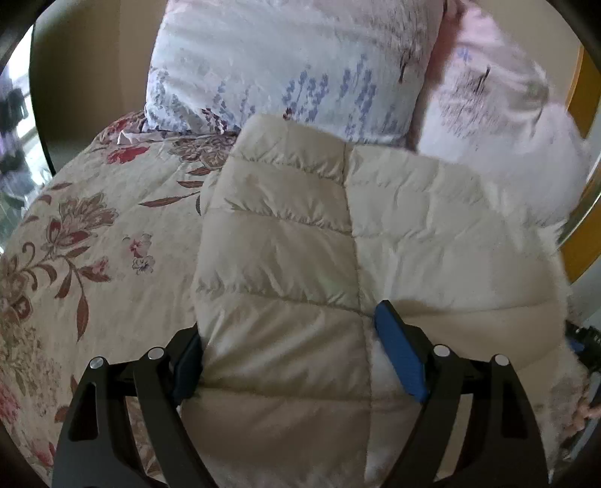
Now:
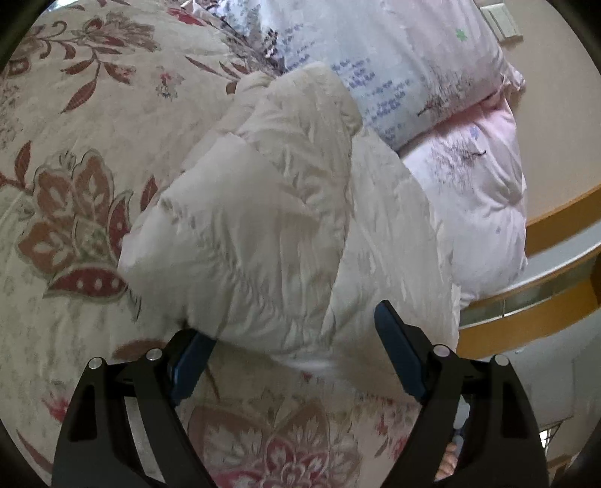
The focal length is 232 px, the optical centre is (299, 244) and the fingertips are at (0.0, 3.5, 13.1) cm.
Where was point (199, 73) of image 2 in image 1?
[164, 213]
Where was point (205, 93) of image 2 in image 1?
[178, 238]
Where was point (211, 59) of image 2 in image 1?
[168, 185]
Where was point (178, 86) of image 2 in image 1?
[150, 248]
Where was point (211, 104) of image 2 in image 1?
[189, 245]
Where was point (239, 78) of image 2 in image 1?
[205, 184]
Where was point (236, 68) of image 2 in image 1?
[196, 175]
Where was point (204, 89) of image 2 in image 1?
[176, 233]
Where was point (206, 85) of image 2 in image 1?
[176, 226]
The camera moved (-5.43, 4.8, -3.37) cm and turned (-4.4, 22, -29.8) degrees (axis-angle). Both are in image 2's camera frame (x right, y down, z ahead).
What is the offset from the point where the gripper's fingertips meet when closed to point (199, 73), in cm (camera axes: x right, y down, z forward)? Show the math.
Same point in image 1: (164, 213)
Lens distortion: too large to triangulate
Estimated depth ≈ 15.9 cm
Right of the camera ≈ -9.5 cm
Down from the camera ≈ -16.1 cm
From the fingertips = (right, down, depth) - fingertips = (-9.5, -16.1, 15.9) - (0.0, 3.5, 13.1) = (-9.5, -19.6, 2.8) cm
Would closing now pinch that exact spot? no
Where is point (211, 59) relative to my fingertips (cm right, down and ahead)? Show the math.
Same point in image 1: (168, 185)
Lens distortion: too large to triangulate
Estimated depth ≈ 17.6 cm
Right of the camera ≈ -9.5 cm
Down from the camera ≈ -19.9 cm
From the fingertips = (right, down, depth) - fingertips = (-9.5, -19.9, 17.6) - (0.0, 3.5, 13.1) = (-9.5, -23.4, 4.5) cm
Would closing now pinch that exact spot? no
